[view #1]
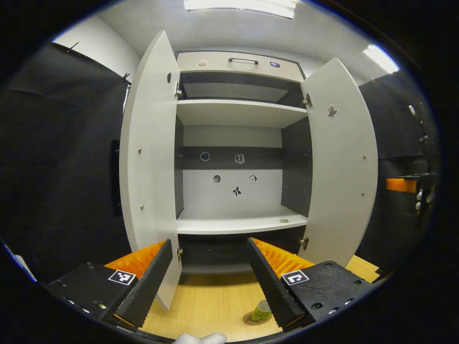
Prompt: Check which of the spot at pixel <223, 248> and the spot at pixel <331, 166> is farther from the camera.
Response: spot at pixel <223, 248>

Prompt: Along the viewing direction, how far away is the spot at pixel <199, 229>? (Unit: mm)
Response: 433

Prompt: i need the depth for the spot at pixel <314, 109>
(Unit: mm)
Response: 433

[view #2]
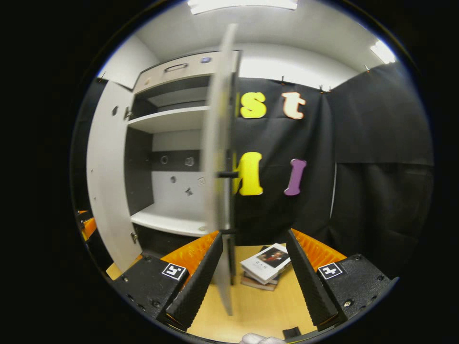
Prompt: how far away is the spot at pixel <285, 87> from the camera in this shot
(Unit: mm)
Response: 915

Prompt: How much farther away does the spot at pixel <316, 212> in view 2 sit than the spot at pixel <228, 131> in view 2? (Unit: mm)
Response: 538

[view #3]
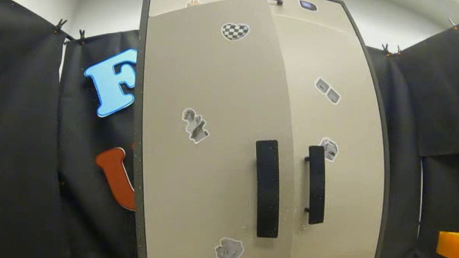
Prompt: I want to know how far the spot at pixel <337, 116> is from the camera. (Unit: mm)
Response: 454

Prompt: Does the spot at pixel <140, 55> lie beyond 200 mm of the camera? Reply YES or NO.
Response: YES

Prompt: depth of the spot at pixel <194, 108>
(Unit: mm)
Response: 418

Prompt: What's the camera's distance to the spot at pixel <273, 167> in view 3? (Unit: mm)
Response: 372

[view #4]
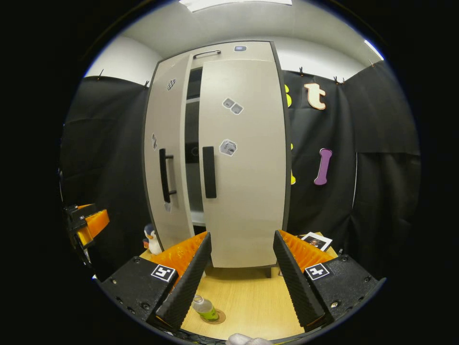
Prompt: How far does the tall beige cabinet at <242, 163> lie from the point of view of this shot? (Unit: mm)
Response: 416

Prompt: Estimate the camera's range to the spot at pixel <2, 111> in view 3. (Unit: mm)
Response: 557

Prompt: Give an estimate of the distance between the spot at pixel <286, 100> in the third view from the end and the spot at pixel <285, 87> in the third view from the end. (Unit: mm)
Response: 161

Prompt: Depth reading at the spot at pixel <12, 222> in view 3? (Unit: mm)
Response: 519

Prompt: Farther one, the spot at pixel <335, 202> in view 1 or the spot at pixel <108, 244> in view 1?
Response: spot at pixel <108, 244> in view 1

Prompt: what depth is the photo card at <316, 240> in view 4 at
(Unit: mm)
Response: 546

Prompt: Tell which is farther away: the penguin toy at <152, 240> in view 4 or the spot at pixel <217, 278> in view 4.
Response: penguin toy at <152, 240> in view 4

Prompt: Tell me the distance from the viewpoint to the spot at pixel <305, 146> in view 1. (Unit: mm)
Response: 538

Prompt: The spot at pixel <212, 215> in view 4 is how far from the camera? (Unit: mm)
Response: 434

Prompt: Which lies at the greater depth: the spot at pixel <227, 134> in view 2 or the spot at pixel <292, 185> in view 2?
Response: spot at pixel <292, 185> in view 2

